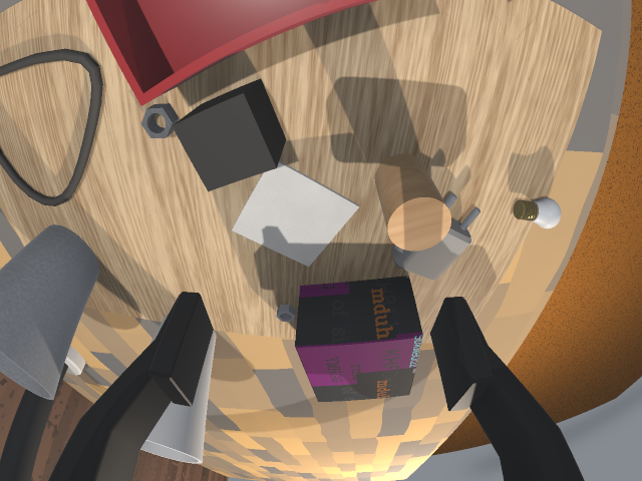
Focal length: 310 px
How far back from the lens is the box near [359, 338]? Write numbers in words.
Seventeen centimetres
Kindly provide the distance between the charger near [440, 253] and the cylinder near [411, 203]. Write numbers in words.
Six centimetres
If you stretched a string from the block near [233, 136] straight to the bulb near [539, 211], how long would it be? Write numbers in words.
Seventeen centimetres
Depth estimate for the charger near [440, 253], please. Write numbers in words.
Seventeen centimetres
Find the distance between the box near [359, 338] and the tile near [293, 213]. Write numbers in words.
Eight centimetres
